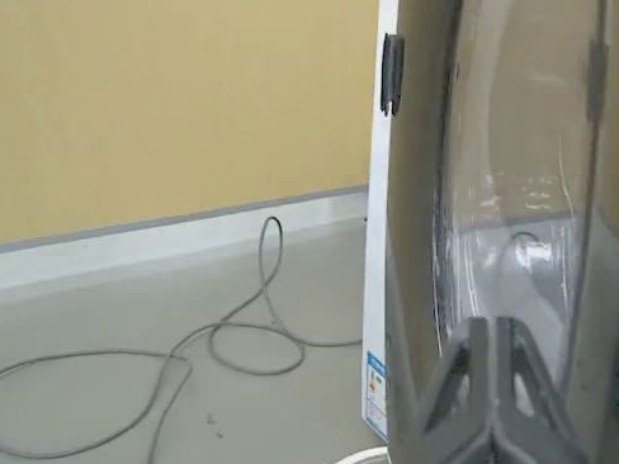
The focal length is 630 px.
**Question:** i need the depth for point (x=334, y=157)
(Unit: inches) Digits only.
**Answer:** 50.5

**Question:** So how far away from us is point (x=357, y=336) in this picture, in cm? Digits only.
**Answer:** 100.1

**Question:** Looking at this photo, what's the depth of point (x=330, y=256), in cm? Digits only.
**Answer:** 123.7

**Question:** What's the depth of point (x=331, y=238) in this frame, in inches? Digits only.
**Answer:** 51.4

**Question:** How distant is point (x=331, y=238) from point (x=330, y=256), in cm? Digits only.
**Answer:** 7.7

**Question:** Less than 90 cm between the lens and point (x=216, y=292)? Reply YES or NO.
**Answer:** NO

